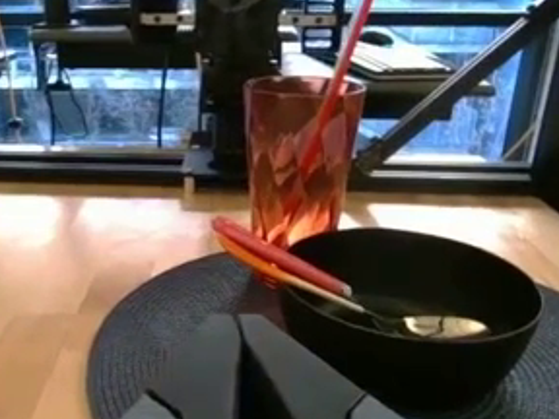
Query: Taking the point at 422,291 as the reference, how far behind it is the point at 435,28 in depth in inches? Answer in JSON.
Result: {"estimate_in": 116.5}
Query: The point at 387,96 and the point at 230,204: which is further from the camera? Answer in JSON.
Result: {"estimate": "point at 387,96"}
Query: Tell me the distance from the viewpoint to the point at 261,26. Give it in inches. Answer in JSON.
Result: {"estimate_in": 22.1}
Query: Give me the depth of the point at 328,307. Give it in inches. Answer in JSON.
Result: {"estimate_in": 16.8}
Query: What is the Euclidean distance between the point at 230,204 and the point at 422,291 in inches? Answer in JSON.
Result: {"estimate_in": 10.2}
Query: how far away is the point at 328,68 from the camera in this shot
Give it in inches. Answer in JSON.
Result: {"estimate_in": 24.0}
